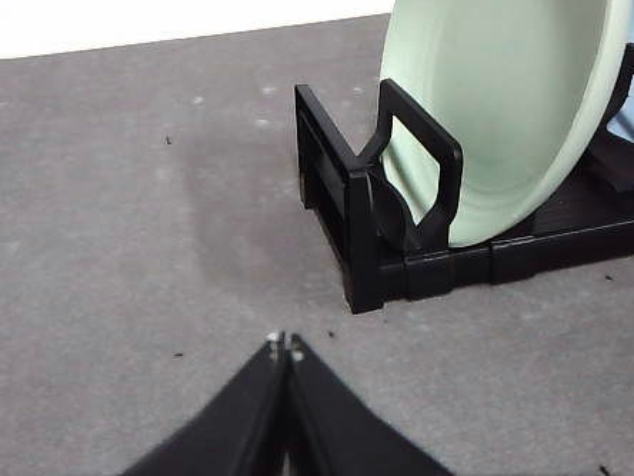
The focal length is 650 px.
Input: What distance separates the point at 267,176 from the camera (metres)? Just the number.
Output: 0.454
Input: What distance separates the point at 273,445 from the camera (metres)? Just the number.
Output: 0.106
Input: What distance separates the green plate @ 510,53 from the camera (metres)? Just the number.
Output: 0.340
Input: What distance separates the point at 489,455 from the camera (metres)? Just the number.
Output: 0.256
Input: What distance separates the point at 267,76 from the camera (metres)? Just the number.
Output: 0.619
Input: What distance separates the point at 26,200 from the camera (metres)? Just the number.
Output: 0.441
